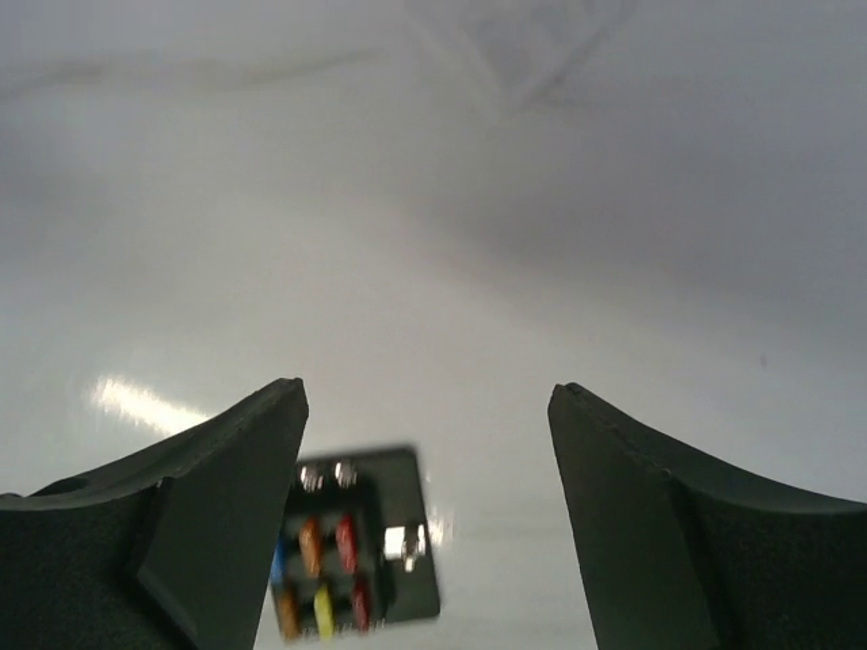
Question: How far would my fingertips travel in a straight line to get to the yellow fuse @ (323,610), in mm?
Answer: 123mm

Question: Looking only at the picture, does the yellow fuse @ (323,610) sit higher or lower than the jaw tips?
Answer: lower

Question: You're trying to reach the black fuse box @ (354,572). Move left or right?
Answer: left

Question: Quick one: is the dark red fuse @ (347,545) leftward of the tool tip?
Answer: yes

